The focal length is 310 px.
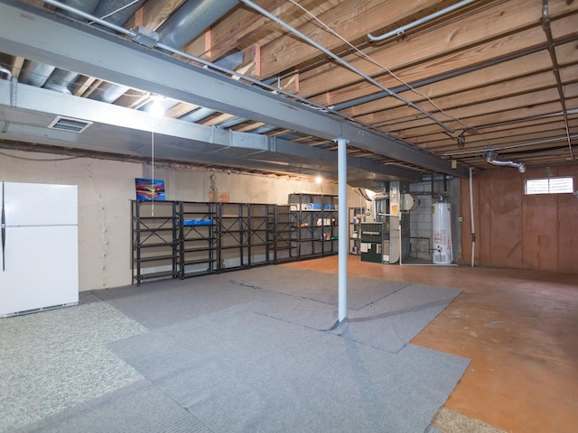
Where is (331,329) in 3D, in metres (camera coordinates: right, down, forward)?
(0.47, 1.25, 3.37)

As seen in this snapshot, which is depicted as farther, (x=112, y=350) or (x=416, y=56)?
(x=112, y=350)

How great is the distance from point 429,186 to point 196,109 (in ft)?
23.3

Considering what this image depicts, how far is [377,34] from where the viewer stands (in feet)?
6.64

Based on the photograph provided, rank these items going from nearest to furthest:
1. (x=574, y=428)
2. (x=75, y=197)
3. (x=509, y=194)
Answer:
(x=574, y=428), (x=75, y=197), (x=509, y=194)

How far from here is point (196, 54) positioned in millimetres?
2195

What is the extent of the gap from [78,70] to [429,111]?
3218 millimetres

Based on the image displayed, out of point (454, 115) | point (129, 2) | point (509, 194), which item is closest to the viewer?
point (129, 2)

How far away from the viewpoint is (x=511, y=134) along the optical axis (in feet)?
14.0

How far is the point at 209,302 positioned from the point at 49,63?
3.46 m

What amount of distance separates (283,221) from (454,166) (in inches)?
172

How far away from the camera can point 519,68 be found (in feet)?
7.97

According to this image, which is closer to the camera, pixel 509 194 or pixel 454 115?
pixel 454 115

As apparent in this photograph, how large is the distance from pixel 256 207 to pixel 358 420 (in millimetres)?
6242

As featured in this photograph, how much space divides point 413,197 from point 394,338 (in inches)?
211

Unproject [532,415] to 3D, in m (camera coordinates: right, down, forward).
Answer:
(1.57, 1.29, 1.98)

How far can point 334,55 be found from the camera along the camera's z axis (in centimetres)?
208

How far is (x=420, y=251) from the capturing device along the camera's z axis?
855 centimetres

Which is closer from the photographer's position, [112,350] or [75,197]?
[112,350]

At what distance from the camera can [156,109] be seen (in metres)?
3.27

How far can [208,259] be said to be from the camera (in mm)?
6691

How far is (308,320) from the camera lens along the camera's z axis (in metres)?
3.67

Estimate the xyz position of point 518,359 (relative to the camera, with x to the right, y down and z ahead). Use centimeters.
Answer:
(204, 127, 272)
